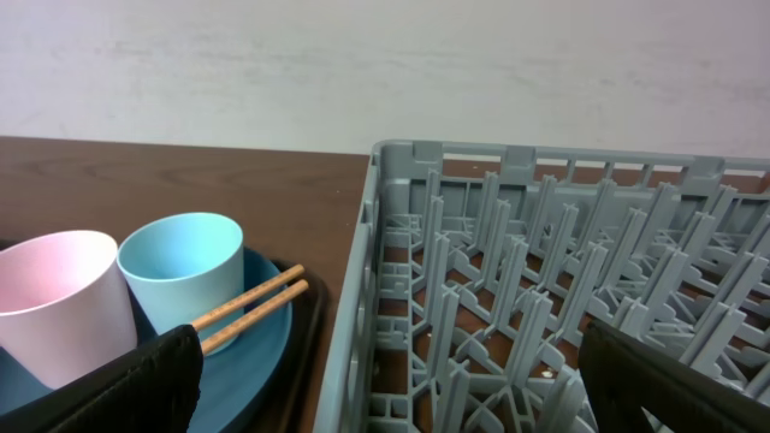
<question>am i left of the pink cup</question>
<answer>Nope.</answer>
<question>gap between jaw tips and the blue plate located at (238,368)? Reply in plain English.</question>
<answer>Approximately 219 mm.</answer>
<question>How much more must the gripper move forward for its fingers to be level with the pink cup? Reply in plain English.</question>
<answer>Approximately 101 mm.</answer>
